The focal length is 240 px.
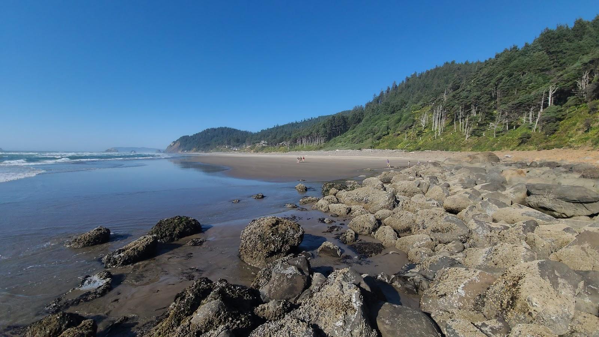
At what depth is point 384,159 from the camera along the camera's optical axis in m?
44.6

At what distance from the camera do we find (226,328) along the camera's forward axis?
3.45 meters

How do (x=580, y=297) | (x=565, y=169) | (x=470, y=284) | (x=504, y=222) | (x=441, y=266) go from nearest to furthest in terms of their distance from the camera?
(x=580, y=297) → (x=470, y=284) → (x=441, y=266) → (x=504, y=222) → (x=565, y=169)

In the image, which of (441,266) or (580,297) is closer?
(580,297)

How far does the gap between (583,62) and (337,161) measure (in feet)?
135

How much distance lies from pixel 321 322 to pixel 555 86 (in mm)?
54978

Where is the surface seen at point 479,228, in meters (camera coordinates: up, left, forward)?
(-1.70, -5.04, 6.66)

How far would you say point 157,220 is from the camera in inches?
413

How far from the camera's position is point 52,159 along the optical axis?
51969 mm

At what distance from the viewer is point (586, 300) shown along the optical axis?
3.21 meters

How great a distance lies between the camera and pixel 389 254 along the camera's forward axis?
7.13m

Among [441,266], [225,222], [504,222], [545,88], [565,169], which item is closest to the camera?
[441,266]

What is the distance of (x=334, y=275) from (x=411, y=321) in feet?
4.77

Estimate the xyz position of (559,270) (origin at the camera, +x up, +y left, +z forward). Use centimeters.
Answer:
(-159, -407, 370)

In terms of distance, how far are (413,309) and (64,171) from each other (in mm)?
39074

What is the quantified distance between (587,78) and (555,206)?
48.0 m

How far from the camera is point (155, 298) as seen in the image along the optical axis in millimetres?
5113

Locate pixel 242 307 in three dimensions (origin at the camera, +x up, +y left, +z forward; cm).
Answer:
(-246, 102, 419)

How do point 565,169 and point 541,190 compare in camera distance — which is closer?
point 541,190

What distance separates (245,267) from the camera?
655 cm

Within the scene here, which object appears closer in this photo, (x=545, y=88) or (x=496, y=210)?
(x=496, y=210)

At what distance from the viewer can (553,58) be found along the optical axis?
53.7m

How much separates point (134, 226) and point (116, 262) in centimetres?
367
